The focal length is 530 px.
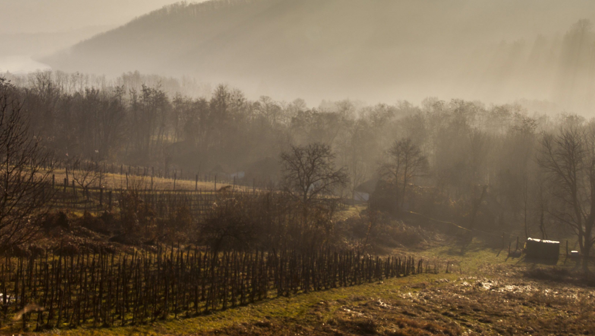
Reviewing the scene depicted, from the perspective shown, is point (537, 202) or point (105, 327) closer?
point (105, 327)

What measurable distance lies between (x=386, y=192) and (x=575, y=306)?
1403 inches

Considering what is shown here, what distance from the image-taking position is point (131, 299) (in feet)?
62.4

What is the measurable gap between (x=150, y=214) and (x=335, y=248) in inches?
553

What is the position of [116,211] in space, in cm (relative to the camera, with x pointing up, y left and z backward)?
(-313, 1285, -3678)

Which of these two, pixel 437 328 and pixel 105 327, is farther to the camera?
pixel 437 328

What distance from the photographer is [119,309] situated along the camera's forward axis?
1742 centimetres

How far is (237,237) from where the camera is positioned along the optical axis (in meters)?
35.9

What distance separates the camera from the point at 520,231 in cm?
6537

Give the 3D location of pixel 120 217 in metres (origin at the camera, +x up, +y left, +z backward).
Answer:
(-3.34, 11.74, -34.46)

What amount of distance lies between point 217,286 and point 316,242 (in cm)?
1791

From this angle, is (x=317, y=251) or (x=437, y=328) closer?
(x=437, y=328)

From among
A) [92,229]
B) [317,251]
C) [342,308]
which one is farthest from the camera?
[317,251]

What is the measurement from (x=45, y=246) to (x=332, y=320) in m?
14.8

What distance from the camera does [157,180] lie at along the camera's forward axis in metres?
58.1

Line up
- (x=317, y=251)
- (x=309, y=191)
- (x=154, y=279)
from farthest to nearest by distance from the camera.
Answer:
(x=309, y=191)
(x=317, y=251)
(x=154, y=279)

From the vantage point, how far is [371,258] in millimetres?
37392

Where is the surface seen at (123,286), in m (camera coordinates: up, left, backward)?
(-4.15, 6.10, -18.35)

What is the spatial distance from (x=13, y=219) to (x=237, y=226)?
2012cm

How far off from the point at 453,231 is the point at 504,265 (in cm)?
1533

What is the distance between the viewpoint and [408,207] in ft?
220

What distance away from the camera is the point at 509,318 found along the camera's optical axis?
25686mm

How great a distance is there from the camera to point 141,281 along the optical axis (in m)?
20.3
